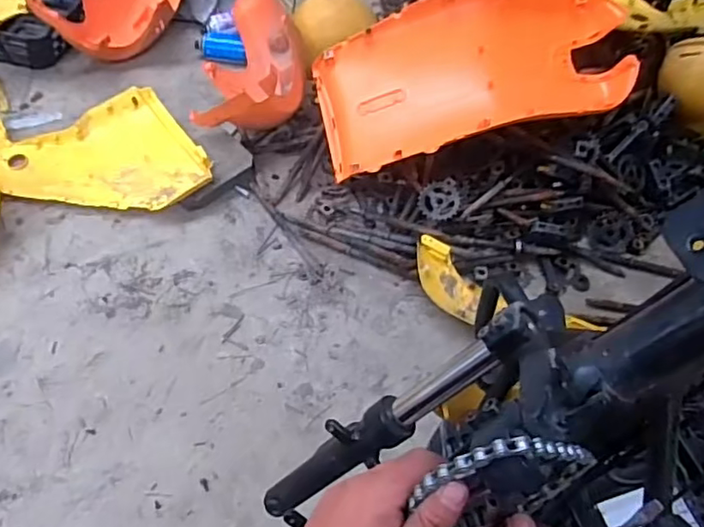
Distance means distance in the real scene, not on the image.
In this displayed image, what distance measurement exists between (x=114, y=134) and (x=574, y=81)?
1.02m

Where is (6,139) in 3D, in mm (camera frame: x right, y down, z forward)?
(-804, -283, 1376)

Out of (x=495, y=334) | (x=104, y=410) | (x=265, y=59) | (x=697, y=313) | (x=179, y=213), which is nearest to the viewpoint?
(x=697, y=313)

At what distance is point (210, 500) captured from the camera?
90.8cm

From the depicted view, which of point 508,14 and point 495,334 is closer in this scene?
point 495,334

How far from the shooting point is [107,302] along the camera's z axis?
1126 mm

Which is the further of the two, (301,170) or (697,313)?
(301,170)

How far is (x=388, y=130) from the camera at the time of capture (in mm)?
1331

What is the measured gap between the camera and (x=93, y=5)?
5.139ft

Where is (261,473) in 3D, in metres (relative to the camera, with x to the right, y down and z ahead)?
(-0.151, 0.348, 0.941)

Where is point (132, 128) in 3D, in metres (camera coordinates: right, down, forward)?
(-0.502, -0.299, 1.367)

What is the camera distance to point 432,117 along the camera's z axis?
51.48 inches

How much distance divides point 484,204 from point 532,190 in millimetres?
124

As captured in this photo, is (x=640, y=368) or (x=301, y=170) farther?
(x=301, y=170)

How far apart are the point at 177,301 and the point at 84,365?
20.9 centimetres

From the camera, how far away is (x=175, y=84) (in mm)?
1563

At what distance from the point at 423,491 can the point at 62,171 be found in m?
1.23

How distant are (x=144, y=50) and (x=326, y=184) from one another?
68.3 cm

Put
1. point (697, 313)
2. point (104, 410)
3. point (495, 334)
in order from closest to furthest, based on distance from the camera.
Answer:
point (697, 313) < point (495, 334) < point (104, 410)

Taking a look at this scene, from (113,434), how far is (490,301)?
69.8 centimetres

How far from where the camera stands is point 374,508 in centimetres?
35.0

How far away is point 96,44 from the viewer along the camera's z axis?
140.5cm

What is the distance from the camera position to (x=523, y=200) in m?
1.34
